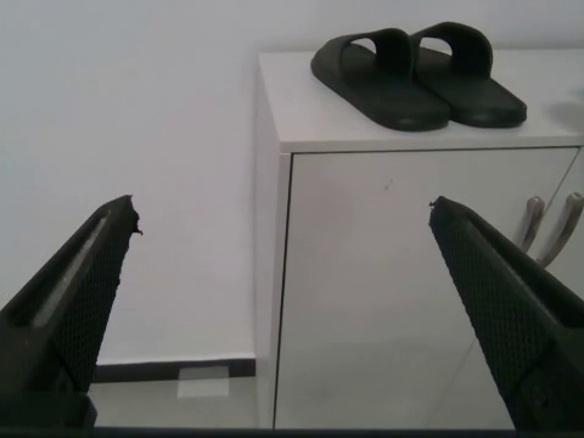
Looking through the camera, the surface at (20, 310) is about 77 mm away.
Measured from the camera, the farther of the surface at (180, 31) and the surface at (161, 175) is the surface at (161, 175).
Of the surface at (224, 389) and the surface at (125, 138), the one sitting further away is the surface at (224, 389).
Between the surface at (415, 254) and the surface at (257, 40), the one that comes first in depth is the surface at (415, 254).
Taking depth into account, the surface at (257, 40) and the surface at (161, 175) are 239 mm apart.
